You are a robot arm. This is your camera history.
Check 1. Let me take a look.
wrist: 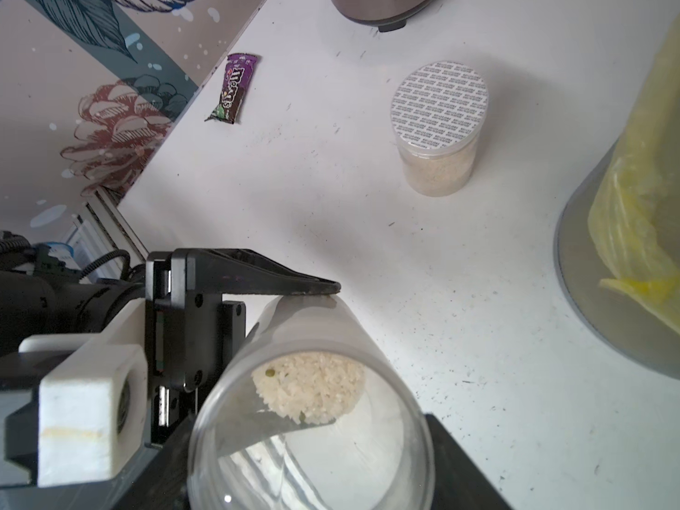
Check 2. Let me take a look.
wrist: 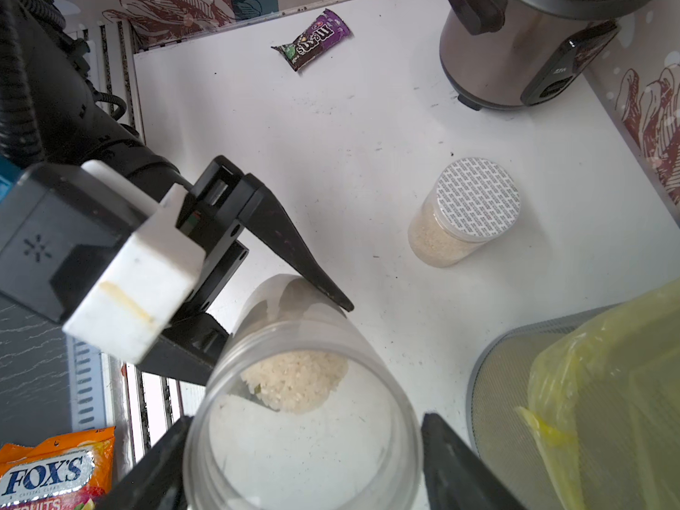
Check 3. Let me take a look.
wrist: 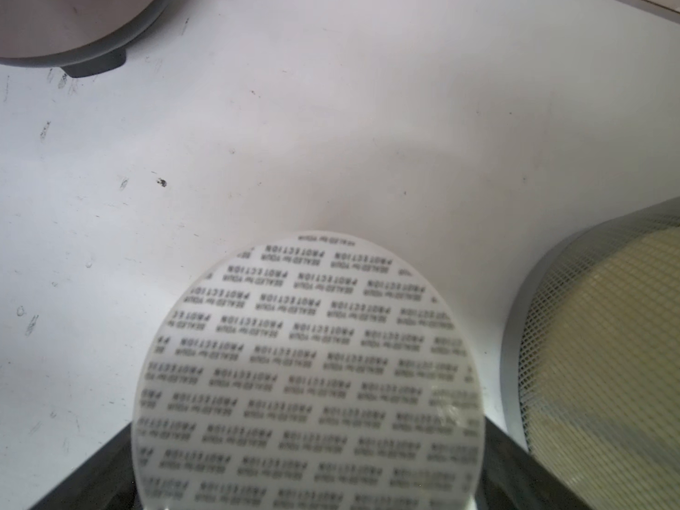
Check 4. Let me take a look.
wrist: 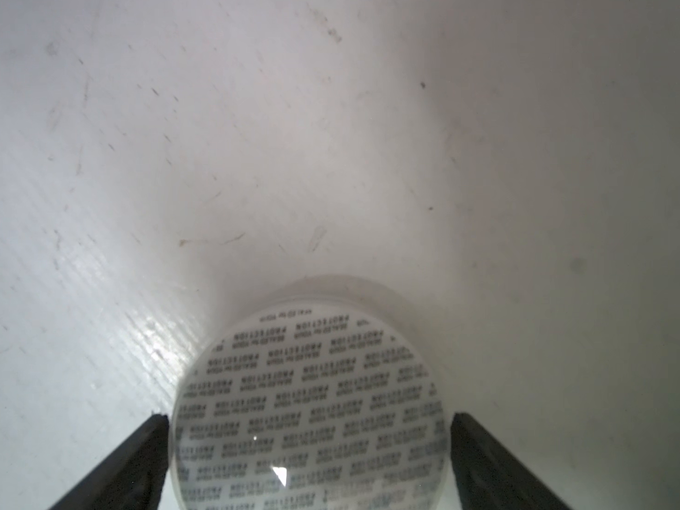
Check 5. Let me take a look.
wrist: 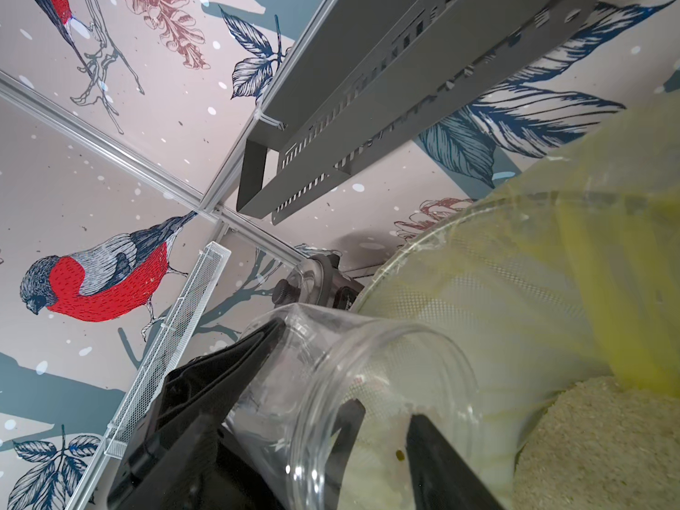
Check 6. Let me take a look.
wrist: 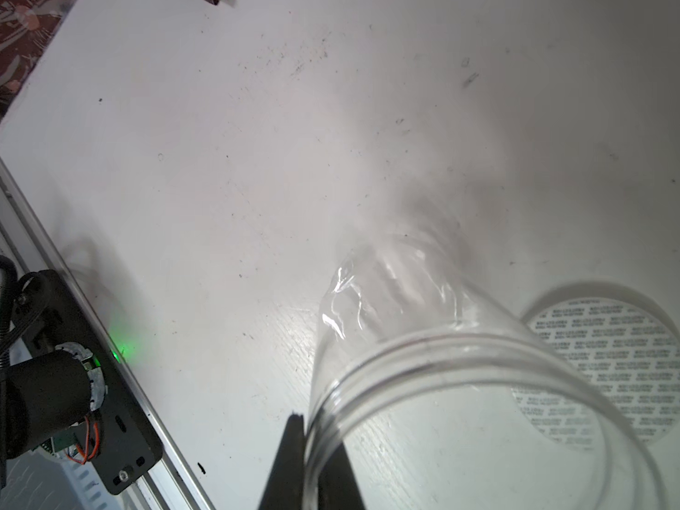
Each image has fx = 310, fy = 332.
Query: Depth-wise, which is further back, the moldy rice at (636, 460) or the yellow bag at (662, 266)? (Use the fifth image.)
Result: Seen from the camera, of the moldy rice at (636, 460) and the yellow bag at (662, 266) the further one is the moldy rice.
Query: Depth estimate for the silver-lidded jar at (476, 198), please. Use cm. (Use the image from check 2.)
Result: Seen from the camera, the silver-lidded jar at (476, 198) lies at a depth of 33.1 cm.
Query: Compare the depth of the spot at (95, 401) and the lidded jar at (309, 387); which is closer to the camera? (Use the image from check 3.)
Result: Comparing how far the spot at (95, 401) and the lidded jar at (309, 387) are from the camera, the nearer is the lidded jar at (309, 387).
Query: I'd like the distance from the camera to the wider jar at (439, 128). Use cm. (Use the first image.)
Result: The wider jar at (439, 128) has a depth from the camera of 29.1 cm.
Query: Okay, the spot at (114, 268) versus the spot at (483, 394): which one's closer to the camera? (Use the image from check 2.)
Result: Looking at the spot at (114, 268) and the spot at (483, 394), what sits nearer the lens is the spot at (114, 268).
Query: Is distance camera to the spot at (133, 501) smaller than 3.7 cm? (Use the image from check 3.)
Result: No.
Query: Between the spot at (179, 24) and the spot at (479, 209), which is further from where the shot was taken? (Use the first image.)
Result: Of the spot at (479, 209) and the spot at (179, 24), the more distant from the viewpoint is the spot at (179, 24).
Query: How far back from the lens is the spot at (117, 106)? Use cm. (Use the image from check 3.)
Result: From where the picture was taken, the spot at (117, 106) is about 19.7 cm away.
